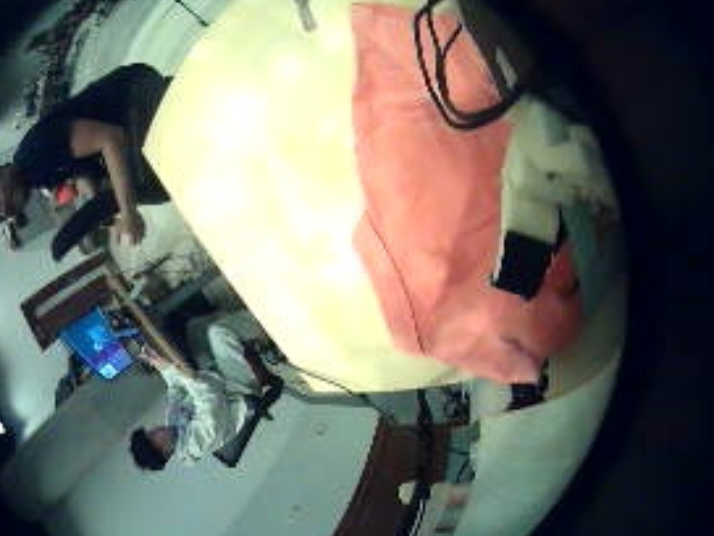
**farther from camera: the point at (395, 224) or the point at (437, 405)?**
point at (437, 405)

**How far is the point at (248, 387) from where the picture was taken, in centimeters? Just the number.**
85.8

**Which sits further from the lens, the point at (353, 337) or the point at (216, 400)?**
point at (216, 400)

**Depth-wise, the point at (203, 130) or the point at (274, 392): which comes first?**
point at (203, 130)

